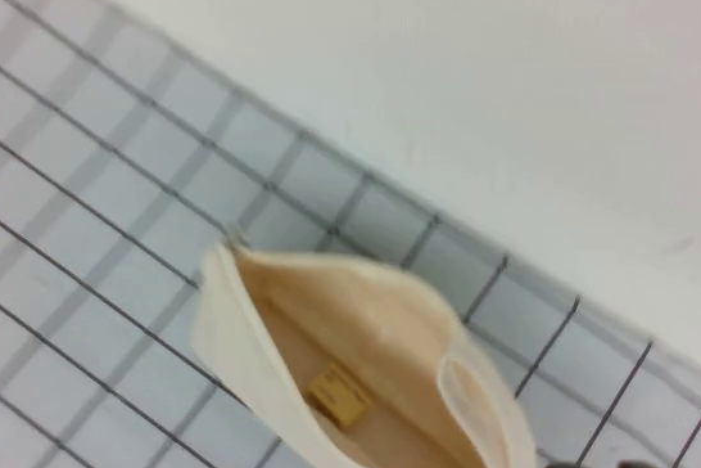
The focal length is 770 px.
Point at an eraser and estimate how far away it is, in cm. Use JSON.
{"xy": [338, 397], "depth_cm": 45.8}
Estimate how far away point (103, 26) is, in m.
0.57
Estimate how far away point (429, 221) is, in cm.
52.6
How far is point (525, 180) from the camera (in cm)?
44.8
